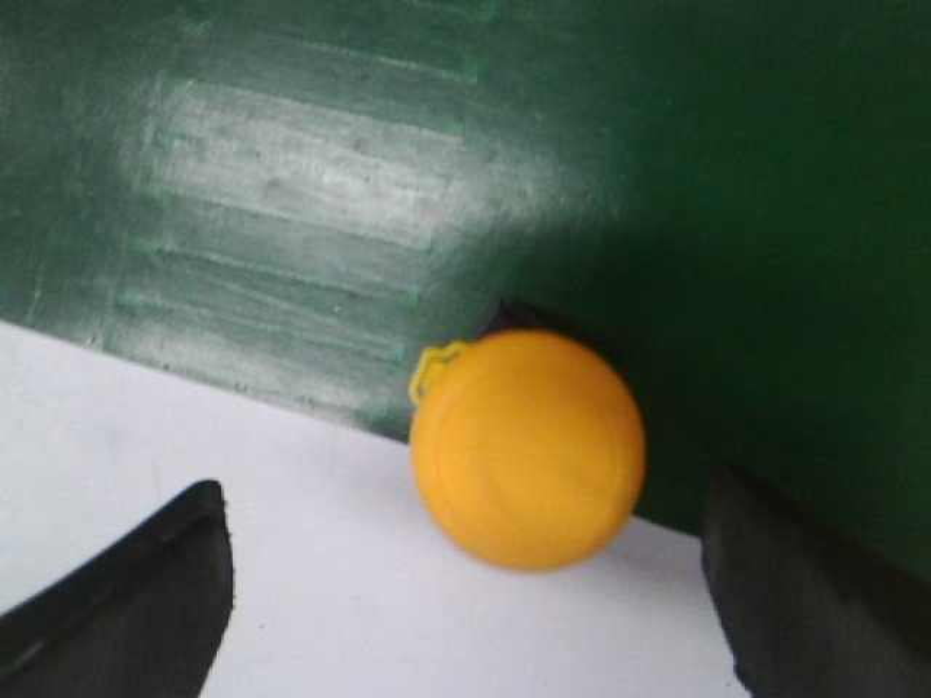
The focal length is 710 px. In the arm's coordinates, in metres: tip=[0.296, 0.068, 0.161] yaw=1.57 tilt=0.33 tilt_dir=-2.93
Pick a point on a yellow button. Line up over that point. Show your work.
Yellow button: pixel (528, 444)
Spot straight below the gripper: (487, 484)
Offset right in the image ~ 0.009 m
Offset up in the image ~ 0.008 m
Image right, in the arm's axes = (cos(yaw), sin(yaw)) = (cos(1.57), sin(1.57)) = (0.001, 1.000)
Image up, in the arm's axes = (-sin(yaw), cos(yaw)) = (-1.000, 0.001)
Move = offset right * image right + offset up * image up = 0.009 * (0.001, 1.000) + 0.008 * (-1.000, 0.001) = (-0.008, 0.009) m
New position = tip + move = (0.296, 0.068) + (-0.008, 0.009) = (0.288, 0.077) m
Length of the move = sqrt((-0.008)**2 + 0.009**2) = 0.012 m
Already lined up (within 0.02 m)? 0.012 < 0.02, so yes
